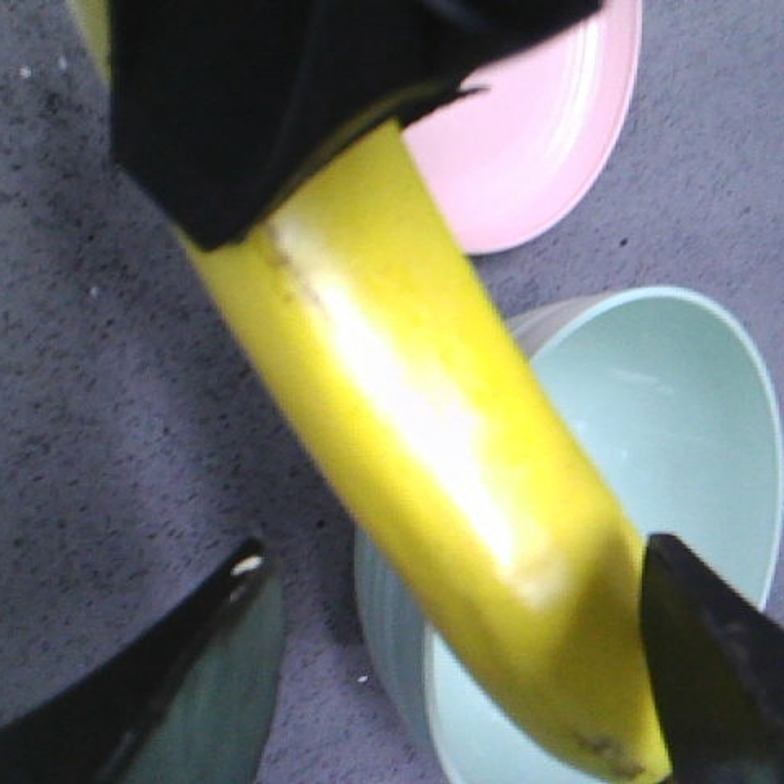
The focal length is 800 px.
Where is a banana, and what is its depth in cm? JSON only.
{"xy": [369, 327], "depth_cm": 12.2}
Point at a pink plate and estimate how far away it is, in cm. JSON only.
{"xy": [515, 154], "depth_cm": 33.4}
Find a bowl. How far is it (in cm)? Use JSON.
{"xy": [652, 374], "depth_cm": 34.6}
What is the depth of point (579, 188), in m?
0.336
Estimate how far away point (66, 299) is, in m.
0.234
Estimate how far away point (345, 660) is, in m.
0.325
